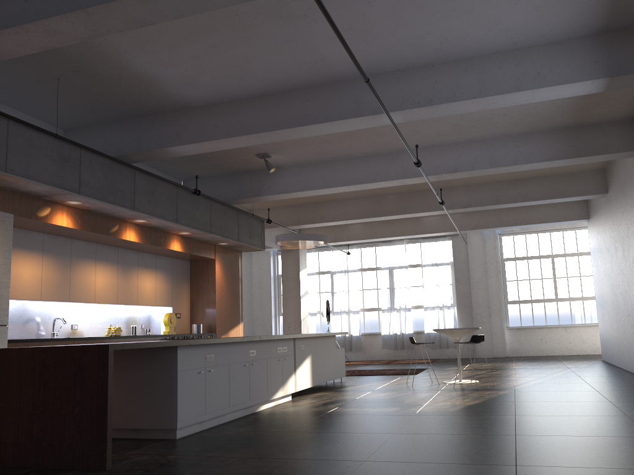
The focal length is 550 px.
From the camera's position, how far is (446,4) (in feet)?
16.8

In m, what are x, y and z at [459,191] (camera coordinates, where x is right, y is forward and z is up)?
(2.57, 11.81, 1.25)

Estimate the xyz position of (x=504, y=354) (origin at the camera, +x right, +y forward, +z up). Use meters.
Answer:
(4.92, 16.40, -3.13)

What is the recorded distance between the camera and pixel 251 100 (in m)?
6.94

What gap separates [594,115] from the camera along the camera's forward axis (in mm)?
8097

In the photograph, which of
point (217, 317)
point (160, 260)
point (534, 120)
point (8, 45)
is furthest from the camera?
point (217, 317)

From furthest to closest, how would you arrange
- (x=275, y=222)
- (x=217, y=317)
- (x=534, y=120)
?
(x=275, y=222), (x=217, y=317), (x=534, y=120)

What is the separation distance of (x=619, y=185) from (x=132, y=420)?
28.8ft

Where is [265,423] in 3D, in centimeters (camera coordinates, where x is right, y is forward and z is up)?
(-83, 612, -194)

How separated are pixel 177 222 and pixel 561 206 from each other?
9764mm

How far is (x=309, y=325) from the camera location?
1831 cm

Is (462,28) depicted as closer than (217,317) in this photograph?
Yes

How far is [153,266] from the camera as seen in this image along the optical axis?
9.47 metres

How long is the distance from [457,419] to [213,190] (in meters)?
6.47

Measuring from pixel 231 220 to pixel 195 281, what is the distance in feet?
4.66

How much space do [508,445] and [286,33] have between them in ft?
14.3

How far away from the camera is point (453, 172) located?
8.99 m

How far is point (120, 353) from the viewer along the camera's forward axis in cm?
562

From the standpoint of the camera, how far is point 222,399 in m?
6.16

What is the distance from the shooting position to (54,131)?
7.61 meters

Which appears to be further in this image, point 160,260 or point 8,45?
point 160,260

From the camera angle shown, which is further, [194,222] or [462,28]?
[194,222]

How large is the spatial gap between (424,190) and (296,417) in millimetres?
6890
